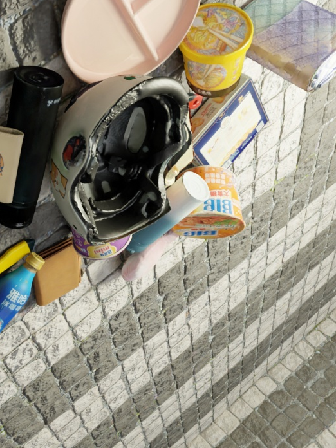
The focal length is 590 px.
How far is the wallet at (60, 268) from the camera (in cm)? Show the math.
Edge pixels: (71, 238), (39, 305)
Actual size parallel to the image plane ≈ 14.2 cm
Size in pixels = √((71 − 39)² + (305 − 238)²) = 74 px
Distance from the camera = focal length × actual size ÷ size in pixels = 590 × 14.2 ÷ 74 = 113.2 cm
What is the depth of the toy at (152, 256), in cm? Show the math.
Edge pixels: (122, 277), (175, 234)
Actual size parallel to the image plane ≈ 14.8 cm
Size in pixels = √((175 − 122)² + (277 − 234)²) = 68 px
Distance from the camera = focal length × actual size ÷ size in pixels = 590 × 14.8 ÷ 68 = 128.4 cm
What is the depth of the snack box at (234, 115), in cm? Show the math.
Edge pixels: (256, 90), (193, 163)
Actual size parallel to the image plane ≈ 19.4 cm
Size in pixels = √((256 − 193)² + (163 − 90)²) = 96 px
Distance from the camera = focal length × actual size ÷ size in pixels = 590 × 19.4 ÷ 96 = 119.2 cm
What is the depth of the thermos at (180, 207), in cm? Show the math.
Edge pixels: (129, 252), (203, 178)
Actual size parallel to the image plane ≈ 20.2 cm
Size in pixels = √((203 − 129)² + (252 − 178)²) = 105 px
Distance from the camera = focal length × actual size ÷ size in pixels = 590 × 20.2 ÷ 105 = 113.5 cm
